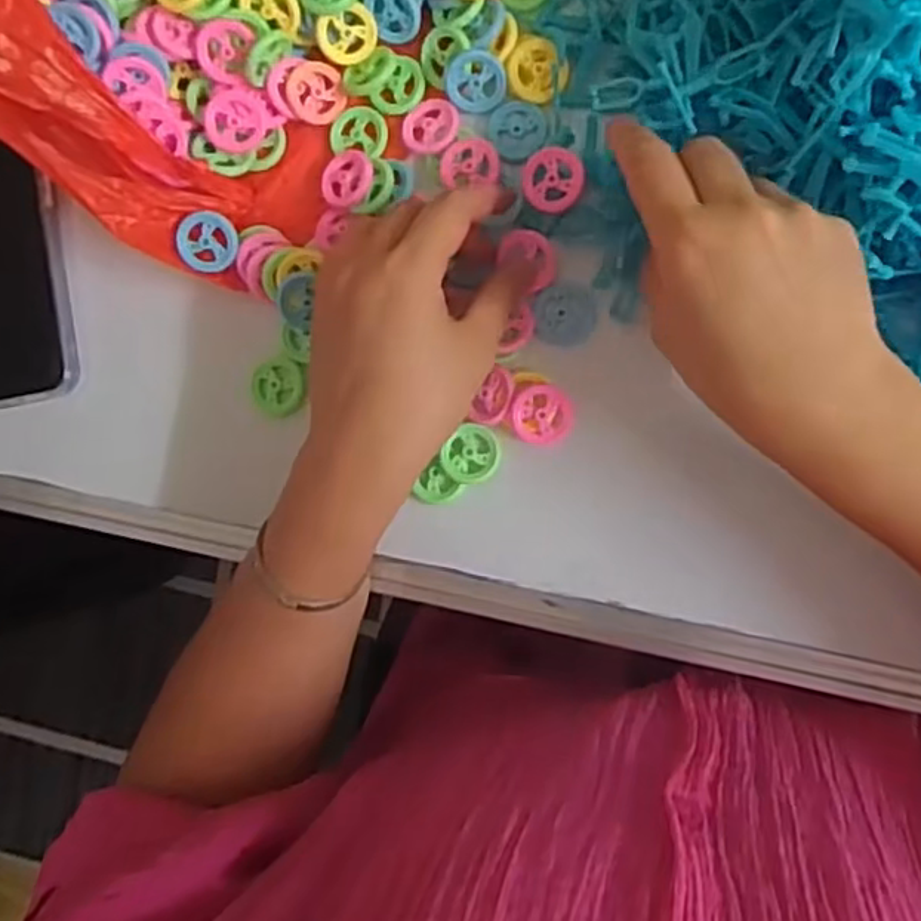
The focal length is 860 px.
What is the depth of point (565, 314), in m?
0.408
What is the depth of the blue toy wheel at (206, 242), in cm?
42.2
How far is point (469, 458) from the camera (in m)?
0.408
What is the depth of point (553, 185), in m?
0.404
